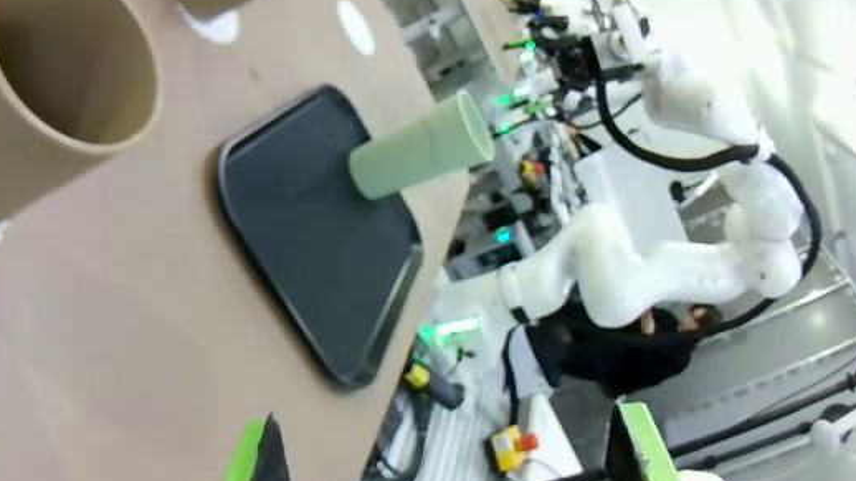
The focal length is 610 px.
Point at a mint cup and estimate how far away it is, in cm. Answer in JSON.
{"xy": [448, 139], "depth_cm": 66.3}
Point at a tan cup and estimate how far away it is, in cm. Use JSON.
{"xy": [45, 88], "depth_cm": 24.7}
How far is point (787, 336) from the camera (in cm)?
342.3
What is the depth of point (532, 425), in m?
1.244
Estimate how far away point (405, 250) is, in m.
0.783
